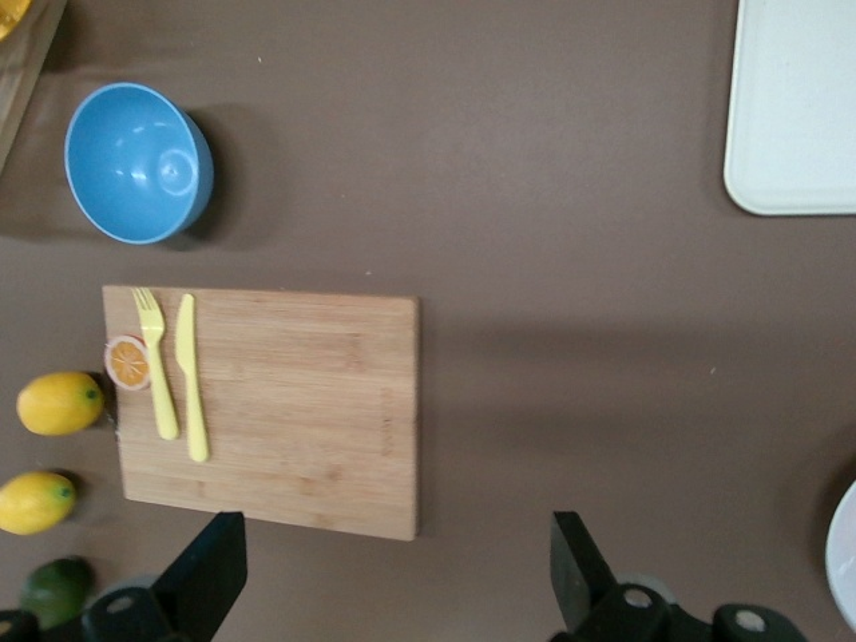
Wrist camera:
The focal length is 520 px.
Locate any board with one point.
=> x=296, y=401
